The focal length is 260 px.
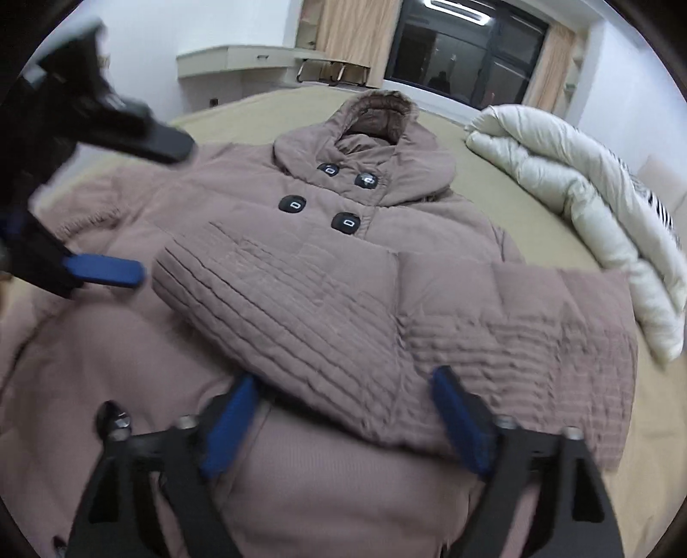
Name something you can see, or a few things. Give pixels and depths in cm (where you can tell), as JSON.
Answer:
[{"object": "rolled cream duvet", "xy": [580, 206]}, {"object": "olive bed sheet", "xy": [258, 103], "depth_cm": 78.7}, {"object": "dark window", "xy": [464, 52]}, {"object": "desk", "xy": [241, 60]}, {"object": "hood", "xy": [378, 116], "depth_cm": 45.8}]

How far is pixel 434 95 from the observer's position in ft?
7.571

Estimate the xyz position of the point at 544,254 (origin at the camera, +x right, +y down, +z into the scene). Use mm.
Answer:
(394, -77, 408)

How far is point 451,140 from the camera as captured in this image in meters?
0.810

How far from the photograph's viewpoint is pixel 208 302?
11.7 centimetres

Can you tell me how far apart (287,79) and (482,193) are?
7.540ft

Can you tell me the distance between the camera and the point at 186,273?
0.120m

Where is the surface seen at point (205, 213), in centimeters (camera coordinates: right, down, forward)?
(-14.2, -8.2, 23.2)

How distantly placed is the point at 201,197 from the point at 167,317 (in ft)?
0.501

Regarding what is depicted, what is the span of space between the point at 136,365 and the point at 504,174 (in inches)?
37.81

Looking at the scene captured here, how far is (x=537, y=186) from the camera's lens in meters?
0.552

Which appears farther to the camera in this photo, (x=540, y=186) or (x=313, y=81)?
(x=313, y=81)

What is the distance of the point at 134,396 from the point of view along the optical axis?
0.386 ft

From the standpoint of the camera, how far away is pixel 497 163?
26.47 inches

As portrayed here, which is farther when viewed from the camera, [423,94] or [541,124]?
[423,94]

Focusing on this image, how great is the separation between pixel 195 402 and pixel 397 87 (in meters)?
3.402

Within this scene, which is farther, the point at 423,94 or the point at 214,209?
the point at 423,94

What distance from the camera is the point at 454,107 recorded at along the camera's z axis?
233.1 cm
